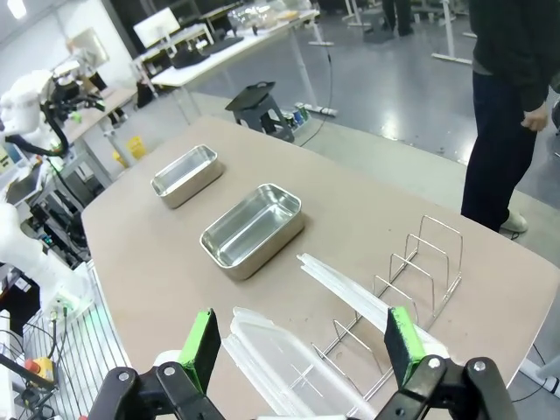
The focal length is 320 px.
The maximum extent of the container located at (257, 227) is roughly 0.190 m.
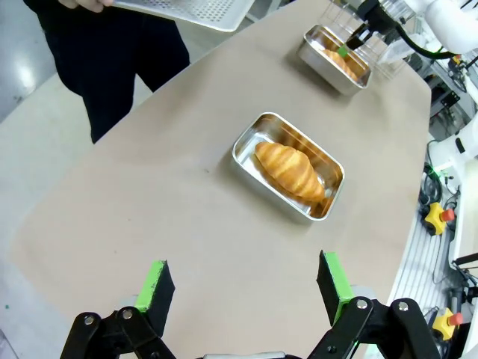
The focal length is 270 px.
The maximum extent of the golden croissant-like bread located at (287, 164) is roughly 0.141 m.
